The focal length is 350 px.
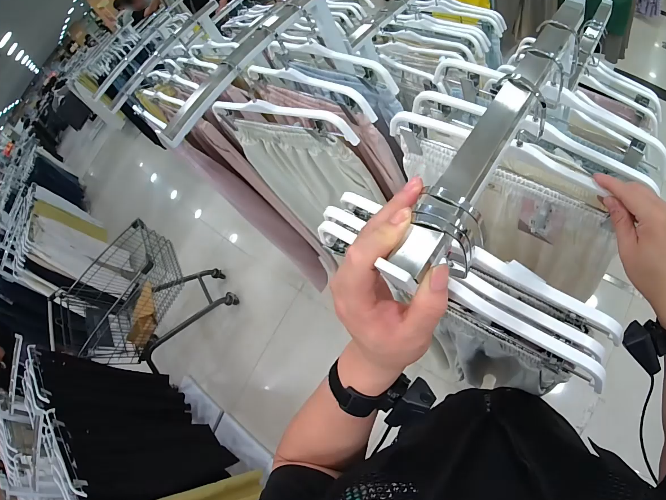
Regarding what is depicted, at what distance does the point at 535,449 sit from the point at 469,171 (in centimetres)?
26.3

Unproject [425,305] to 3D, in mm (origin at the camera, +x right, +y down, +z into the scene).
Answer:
(62, 37, 225)

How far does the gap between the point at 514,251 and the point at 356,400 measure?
35.7 cm

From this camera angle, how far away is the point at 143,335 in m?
1.616

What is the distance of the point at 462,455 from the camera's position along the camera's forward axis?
0.268m

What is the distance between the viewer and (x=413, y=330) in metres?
0.238

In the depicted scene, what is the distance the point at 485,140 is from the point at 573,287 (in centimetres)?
38.5

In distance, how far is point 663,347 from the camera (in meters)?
0.225

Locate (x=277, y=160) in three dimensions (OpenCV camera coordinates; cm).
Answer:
(-12.1, -18.3, 69.7)

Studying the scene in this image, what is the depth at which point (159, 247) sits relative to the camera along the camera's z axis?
1.684 metres

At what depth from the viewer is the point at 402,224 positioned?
0.732 feet

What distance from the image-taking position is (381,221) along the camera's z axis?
236mm

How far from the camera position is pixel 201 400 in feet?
5.986

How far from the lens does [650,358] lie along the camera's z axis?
0.777 feet

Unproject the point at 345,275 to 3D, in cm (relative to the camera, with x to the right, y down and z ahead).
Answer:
(0.8, 1.7, 22.9)

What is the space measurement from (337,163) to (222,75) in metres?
0.243
